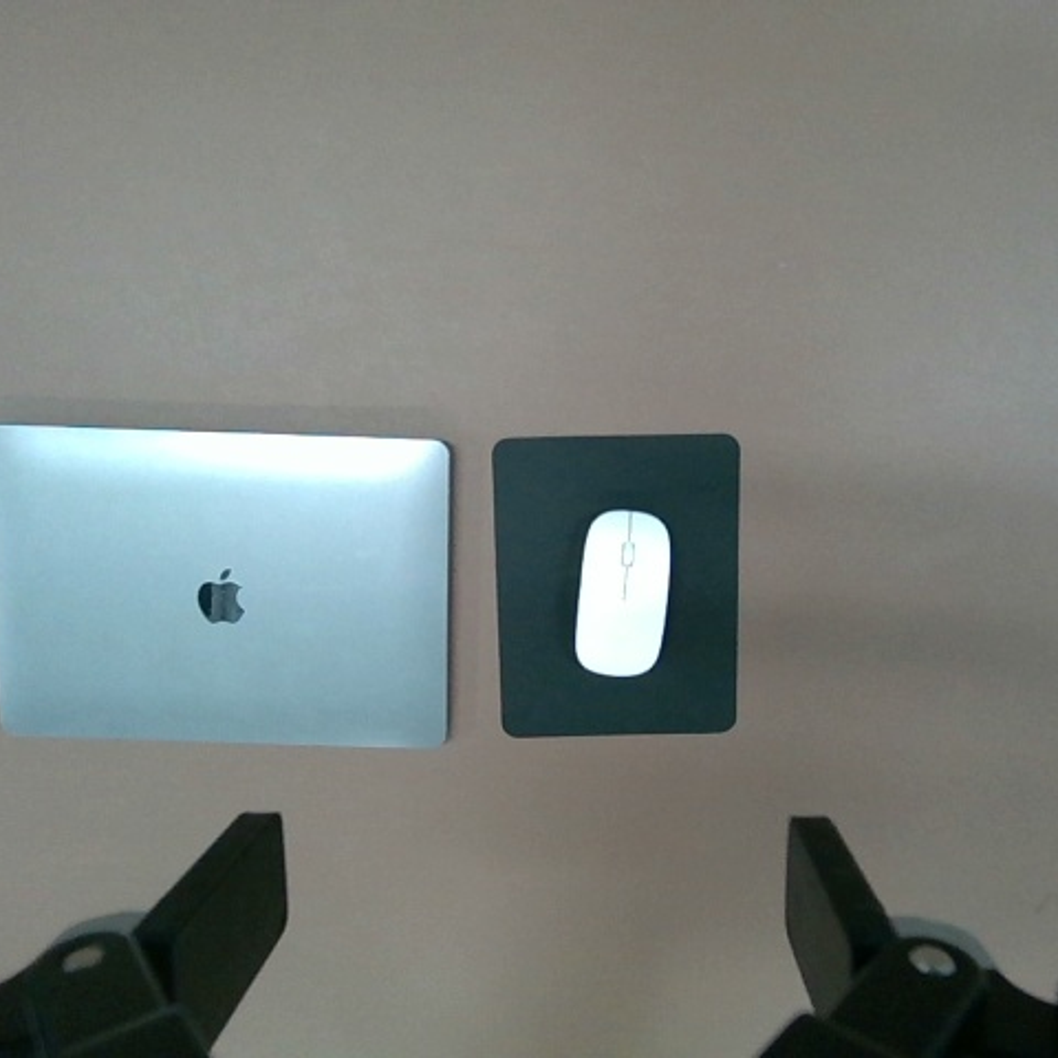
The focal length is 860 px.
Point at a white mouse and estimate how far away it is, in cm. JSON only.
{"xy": [622, 596], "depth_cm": 55.8}
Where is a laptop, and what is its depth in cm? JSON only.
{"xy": [197, 585], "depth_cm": 56.4}
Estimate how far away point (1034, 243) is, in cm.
55.6
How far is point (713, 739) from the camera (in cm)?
60.3
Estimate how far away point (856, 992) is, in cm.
10.1
